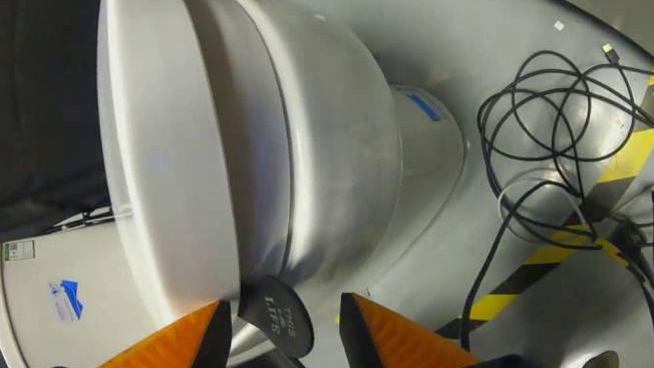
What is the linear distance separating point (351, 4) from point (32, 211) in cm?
139.2

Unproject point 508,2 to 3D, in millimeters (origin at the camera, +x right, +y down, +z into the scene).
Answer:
(299, -316, 380)

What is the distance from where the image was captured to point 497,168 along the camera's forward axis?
458 millimetres

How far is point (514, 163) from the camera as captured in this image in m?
0.436

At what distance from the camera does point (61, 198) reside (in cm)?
100.2

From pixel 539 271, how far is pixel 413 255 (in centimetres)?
25.4

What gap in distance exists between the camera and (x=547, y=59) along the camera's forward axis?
36.7cm

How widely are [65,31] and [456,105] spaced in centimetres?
95.4

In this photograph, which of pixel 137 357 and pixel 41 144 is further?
pixel 41 144

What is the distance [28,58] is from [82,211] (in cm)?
75.6

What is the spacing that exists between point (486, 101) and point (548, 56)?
0.137m

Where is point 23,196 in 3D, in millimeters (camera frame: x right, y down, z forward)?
(-1184, 68, 886)

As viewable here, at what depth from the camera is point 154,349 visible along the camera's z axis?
0.089 m

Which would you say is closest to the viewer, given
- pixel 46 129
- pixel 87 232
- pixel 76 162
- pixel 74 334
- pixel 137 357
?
pixel 137 357

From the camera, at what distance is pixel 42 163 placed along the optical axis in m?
0.860

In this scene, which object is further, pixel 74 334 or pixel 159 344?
pixel 74 334

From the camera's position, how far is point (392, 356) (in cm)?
9.0

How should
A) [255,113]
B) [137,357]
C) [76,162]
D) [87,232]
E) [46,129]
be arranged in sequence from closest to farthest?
[137,357]
[255,113]
[87,232]
[46,129]
[76,162]

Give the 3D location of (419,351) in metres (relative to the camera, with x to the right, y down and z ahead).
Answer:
(0.033, 0.063, 0.092)

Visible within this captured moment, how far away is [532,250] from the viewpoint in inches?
15.97

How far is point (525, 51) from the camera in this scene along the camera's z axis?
392mm

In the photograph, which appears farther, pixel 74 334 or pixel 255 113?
pixel 74 334

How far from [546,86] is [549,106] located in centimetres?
3.4
